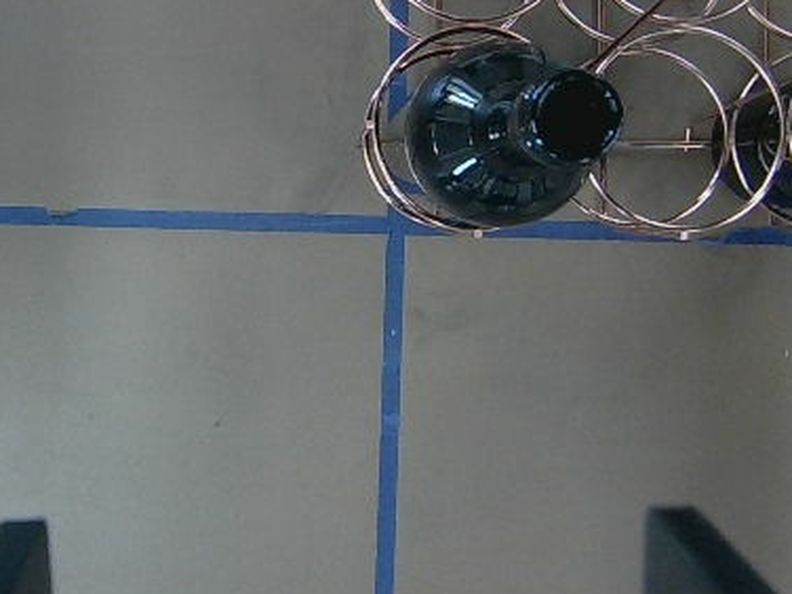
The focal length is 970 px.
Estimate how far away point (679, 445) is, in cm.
51.6
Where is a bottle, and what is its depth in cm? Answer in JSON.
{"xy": [508, 129], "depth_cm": 29.5}
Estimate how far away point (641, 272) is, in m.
0.52
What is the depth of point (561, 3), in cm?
47.7
